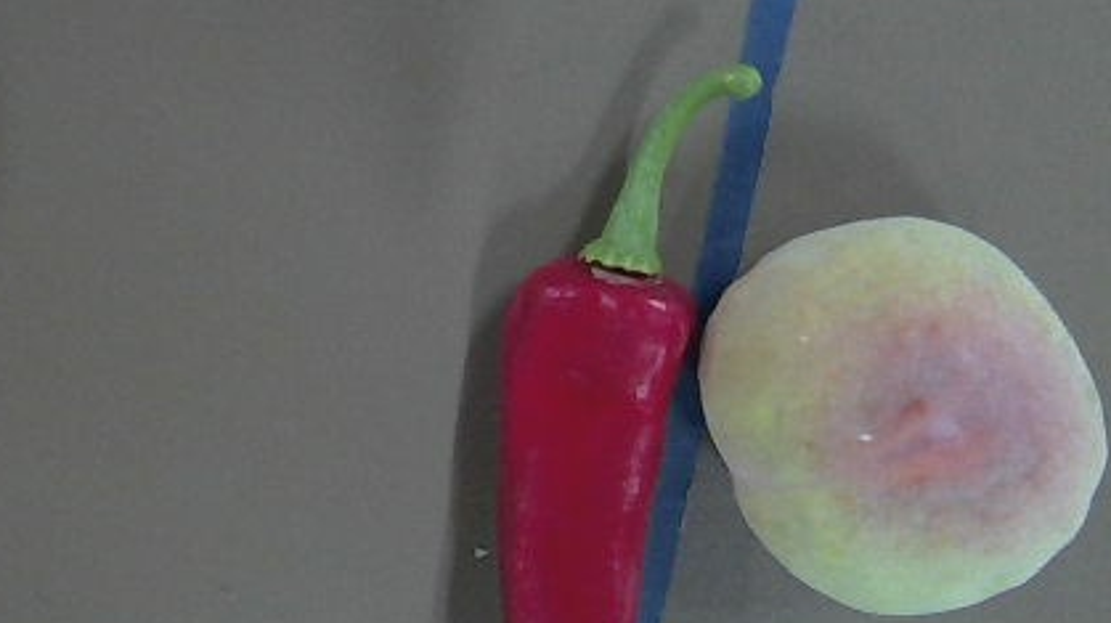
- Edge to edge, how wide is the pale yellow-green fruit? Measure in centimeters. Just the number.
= 6.8
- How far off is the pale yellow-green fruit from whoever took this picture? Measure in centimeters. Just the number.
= 22.7
